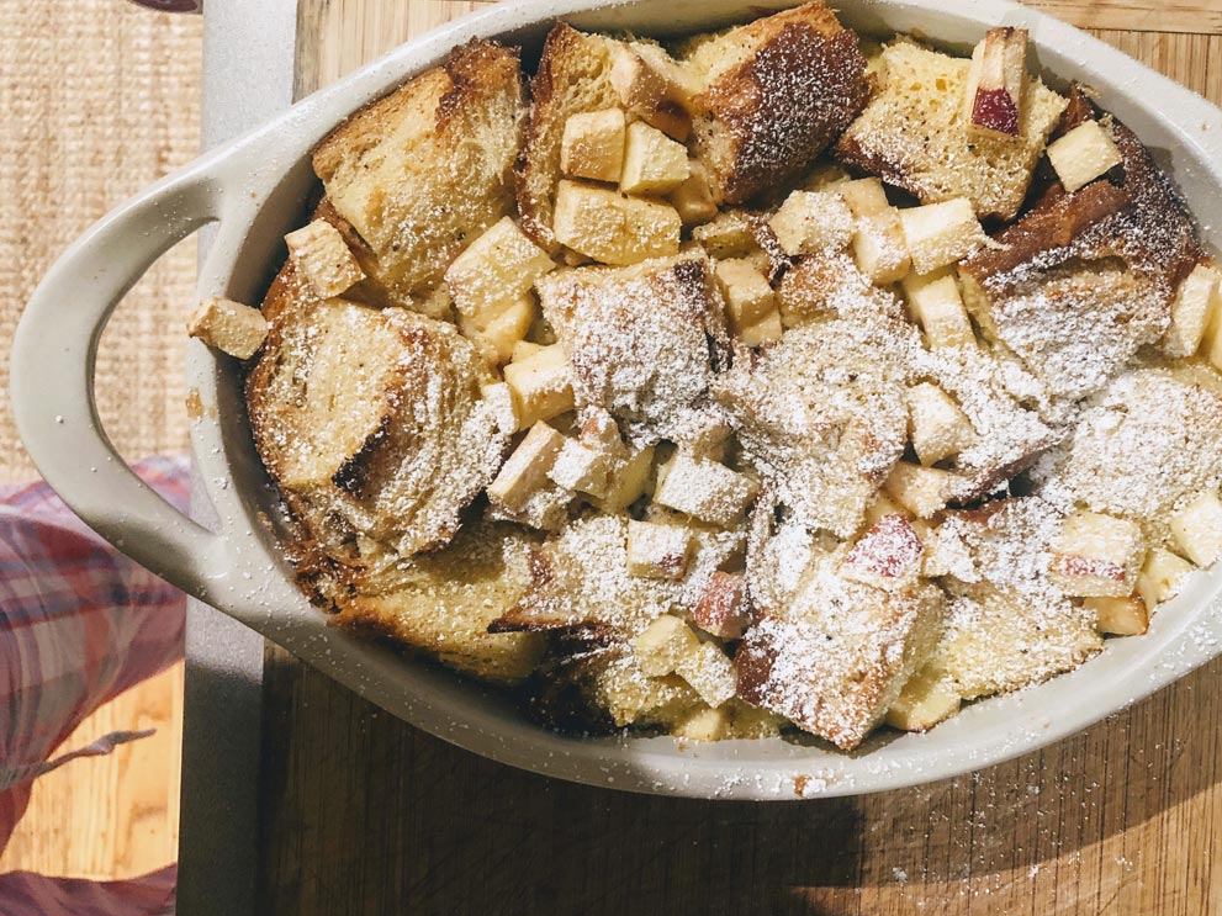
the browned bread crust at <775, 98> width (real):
4.2 centimetres
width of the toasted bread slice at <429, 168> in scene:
4.8 centimetres
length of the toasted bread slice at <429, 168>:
6.8 centimetres
